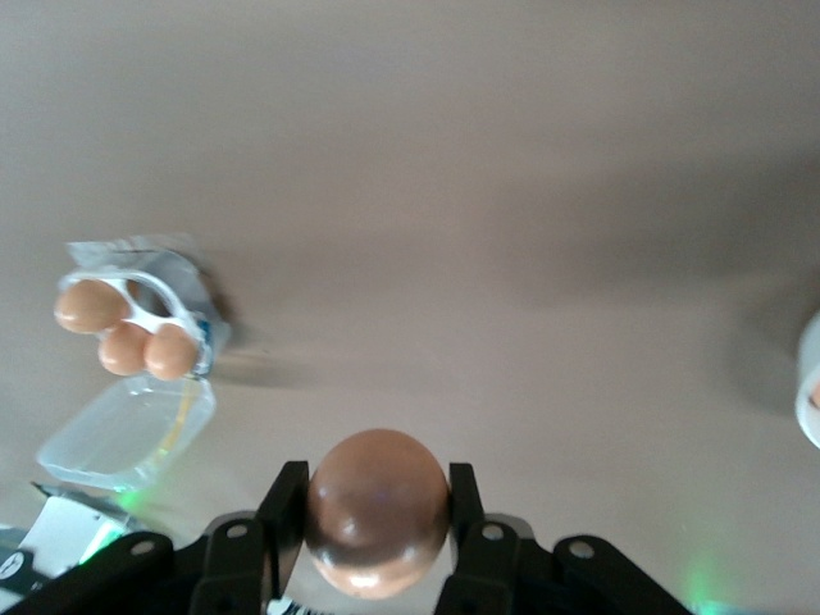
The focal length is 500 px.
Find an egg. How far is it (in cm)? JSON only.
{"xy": [374, 511], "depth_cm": 11.9}
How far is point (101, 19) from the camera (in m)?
0.265
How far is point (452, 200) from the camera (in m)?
0.278
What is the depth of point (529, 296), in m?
0.307
